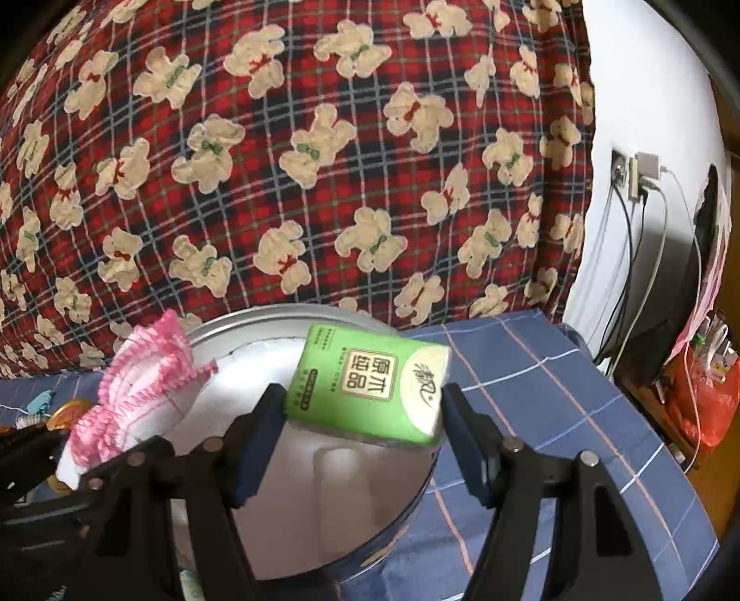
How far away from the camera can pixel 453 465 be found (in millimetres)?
202

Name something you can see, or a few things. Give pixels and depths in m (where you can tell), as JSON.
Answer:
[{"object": "blue checked cloth", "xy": [555, 378], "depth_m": 0.267}, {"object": "socket", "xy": [634, 175]}, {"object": "green tissue pack", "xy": [370, 378], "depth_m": 0.115}]

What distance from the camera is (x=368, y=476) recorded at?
161 mm

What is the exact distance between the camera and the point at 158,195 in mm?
204

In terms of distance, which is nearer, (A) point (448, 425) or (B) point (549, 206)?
(A) point (448, 425)

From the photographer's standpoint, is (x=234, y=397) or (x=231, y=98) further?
(x=234, y=397)

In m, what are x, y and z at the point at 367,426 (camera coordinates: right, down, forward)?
(0.002, 0.043, 0.104)

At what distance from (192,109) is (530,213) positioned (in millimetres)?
413

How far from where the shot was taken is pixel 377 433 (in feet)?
0.339

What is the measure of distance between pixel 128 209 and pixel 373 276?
0.926ft

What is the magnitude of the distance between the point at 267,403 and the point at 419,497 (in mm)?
99

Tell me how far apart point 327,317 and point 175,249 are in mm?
180

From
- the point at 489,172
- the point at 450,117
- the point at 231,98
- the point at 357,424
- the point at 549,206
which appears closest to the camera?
the point at 357,424

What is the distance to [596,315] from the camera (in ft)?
1.567

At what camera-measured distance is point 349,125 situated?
22.7cm

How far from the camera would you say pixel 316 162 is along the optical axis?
242 millimetres

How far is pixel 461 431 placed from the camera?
3.55 inches

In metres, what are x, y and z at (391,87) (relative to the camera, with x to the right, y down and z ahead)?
(0.029, -0.224, 0.209)
